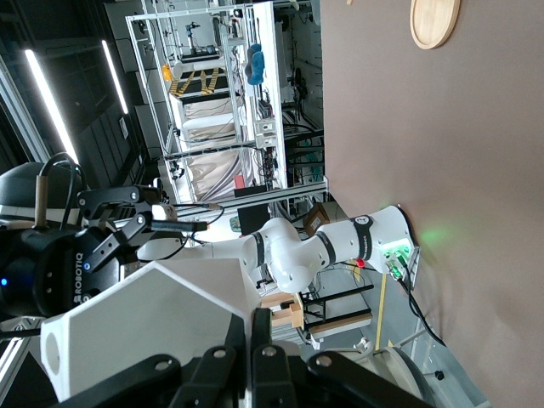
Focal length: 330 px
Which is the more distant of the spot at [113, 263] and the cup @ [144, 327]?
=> That would be the spot at [113, 263].
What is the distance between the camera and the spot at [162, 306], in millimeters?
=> 183 mm or so.
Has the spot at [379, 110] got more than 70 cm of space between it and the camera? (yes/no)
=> yes
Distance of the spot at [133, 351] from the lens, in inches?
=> I'd say 6.9 in.
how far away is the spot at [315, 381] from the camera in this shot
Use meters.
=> It's roughly 0.105 m from the lens.
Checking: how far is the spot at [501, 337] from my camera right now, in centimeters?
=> It's about 65.4 cm away.
